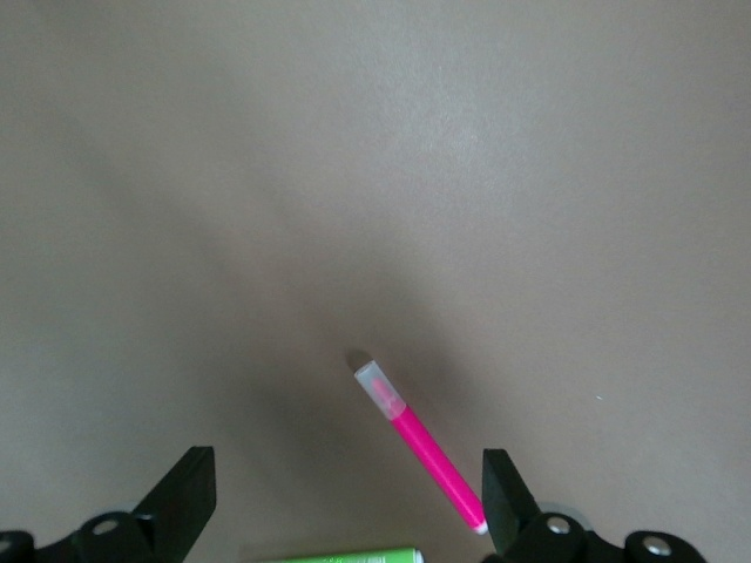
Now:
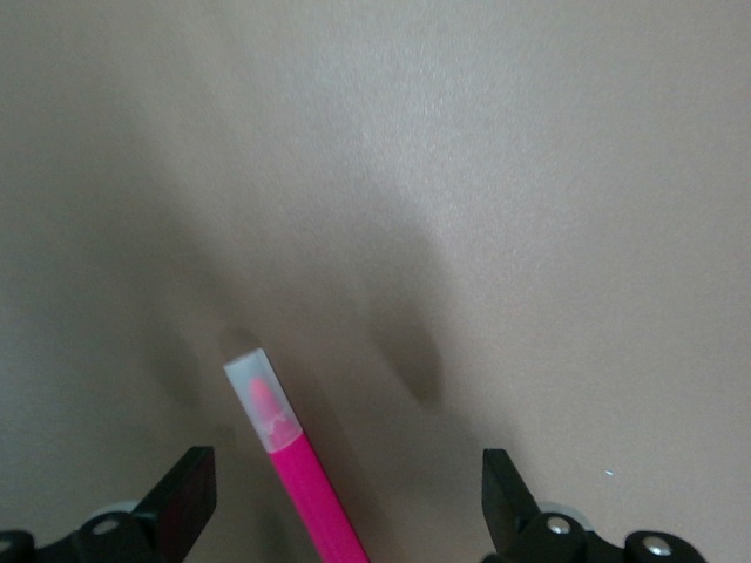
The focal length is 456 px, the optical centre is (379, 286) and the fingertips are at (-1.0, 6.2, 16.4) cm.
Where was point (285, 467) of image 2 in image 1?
[402, 428]
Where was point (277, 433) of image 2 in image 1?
[393, 408]
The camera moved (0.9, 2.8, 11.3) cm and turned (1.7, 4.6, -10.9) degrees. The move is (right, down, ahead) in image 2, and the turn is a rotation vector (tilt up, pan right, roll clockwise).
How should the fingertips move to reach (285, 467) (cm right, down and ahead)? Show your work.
In image 1: (402, 428)
Lens distortion: small
With the camera's turn undone = (402, 428) rotated by (-1.7, -4.6, 10.9) degrees = (337, 441)
Shift in x = 337 − 285 = 52 px
Pixels from centre = 337 − 379 = -42 px
Depth = (focal length × move right − pixels from centre × move ahead) / shift = (456 × 0.9 − (-42) × 11.3) / 52 = (410.4 − (-474.6)) / 52 = 885 / 52 = 17.0 cm
Right of the camera = (x − centre x) × depth / focal length = (285 − 379) × 17.0 / 456 = -3.5 cm
Down from the camera = (y − centre y) × depth / focal length = (467 − 286) × 17.0 / 456 = 6.7 cm
Offset = (right, down, depth) − fingertips = (-3.5, 6.7, 17.0) − (-1.0, 6.2, 16.4) = (-2.5, 0.5, 0.6) cm
Between the fingers? maybe
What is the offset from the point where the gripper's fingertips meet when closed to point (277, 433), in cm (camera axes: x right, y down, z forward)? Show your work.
In image 1: (393, 408)
Lens distortion: small
With the camera's turn undone = (393, 408) rotated by (-1.7, -4.6, 10.9) degrees = (332, 420)
Shift in x = 332 − 277 = 55 px
Pixels from centre = 332 − 379 = -47 px
Depth = (focal length × move right − pixels from centre × move ahead) / shift = (456 × 0.9 − (-47) × 11.3) / 55 = (410.4 − (-531.1)) / 55 = 941.5 / 55 = 17.1 cm
Right of the camera = (x − centre x) × depth / focal length = (277 − 379) × 17.1 / 456 = -3.8 cm
Down from the camera = (y − centre y) × depth / focal length = (433 − 286) × 17.1 / 456 = 5.5 cm
Offset = (right, down, depth) − fingertips = (-3.8, 5.5, 17.1) − (-1.0, 6.2, 16.4) = (-2.8, -0.7, 0.7) cm
Between the fingers? maybe
